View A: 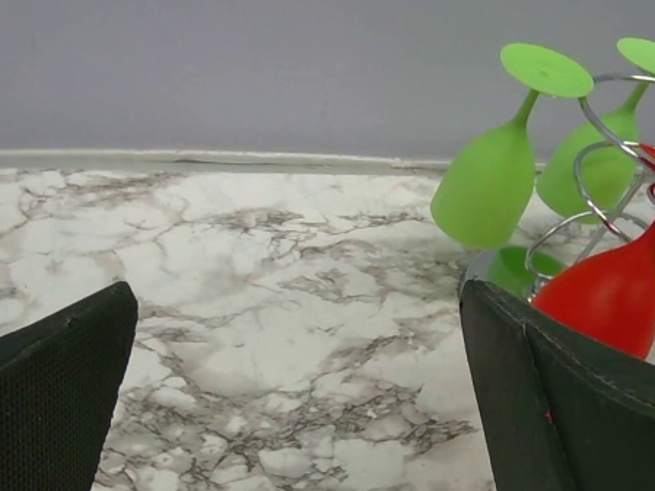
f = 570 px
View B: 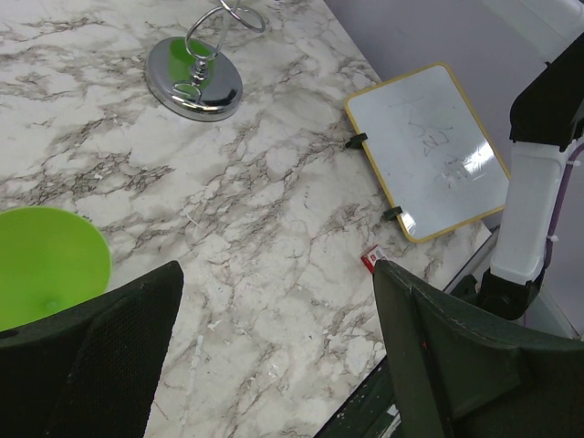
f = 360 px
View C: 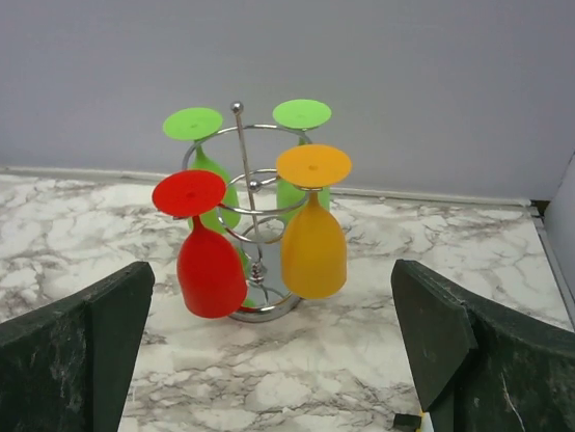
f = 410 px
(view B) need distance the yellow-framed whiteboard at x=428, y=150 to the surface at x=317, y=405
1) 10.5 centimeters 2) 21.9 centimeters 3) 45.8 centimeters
3
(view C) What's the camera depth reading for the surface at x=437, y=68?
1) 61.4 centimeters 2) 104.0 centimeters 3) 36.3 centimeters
1
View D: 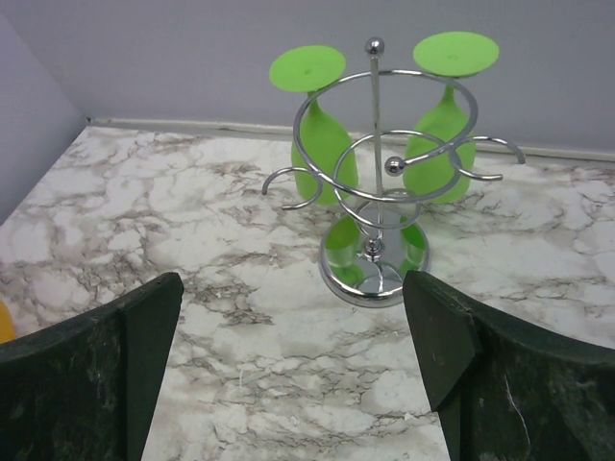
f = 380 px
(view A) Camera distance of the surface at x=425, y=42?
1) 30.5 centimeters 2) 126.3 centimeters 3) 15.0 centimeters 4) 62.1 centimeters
4
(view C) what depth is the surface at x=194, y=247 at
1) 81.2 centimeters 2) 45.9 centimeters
2
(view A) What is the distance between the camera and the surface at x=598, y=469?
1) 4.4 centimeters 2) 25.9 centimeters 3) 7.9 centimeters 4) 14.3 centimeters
3
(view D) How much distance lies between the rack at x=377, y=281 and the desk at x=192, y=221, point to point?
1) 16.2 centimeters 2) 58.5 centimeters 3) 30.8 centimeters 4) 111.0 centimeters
3
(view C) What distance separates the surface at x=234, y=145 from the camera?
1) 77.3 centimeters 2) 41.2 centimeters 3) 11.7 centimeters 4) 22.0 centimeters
1
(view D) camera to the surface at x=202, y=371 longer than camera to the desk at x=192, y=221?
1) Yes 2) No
2
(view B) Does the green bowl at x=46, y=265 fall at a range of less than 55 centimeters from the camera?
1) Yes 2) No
1
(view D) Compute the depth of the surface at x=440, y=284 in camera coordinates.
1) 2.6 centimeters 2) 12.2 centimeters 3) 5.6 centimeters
2
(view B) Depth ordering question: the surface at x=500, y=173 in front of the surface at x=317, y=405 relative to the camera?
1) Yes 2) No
2
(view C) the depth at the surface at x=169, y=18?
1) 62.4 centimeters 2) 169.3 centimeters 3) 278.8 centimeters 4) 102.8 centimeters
1
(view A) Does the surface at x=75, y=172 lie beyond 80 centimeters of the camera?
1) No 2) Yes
1
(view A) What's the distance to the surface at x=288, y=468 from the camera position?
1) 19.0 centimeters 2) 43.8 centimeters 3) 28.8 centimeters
2
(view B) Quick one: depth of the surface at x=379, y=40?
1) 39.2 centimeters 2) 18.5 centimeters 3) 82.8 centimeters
3
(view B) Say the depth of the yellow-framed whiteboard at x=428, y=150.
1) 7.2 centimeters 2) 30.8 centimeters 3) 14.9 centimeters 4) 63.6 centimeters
4
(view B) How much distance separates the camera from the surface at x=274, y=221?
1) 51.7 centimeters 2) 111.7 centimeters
1
